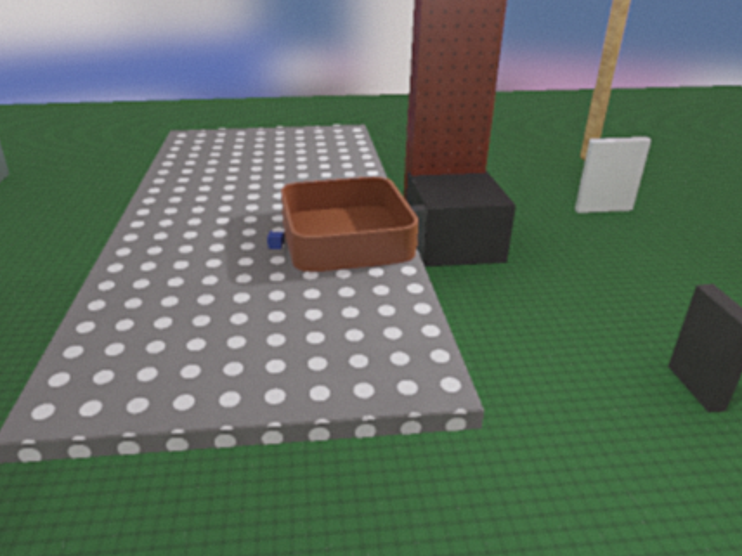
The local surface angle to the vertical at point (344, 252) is 0°.
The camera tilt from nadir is 58°.
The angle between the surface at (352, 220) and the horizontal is 0°.
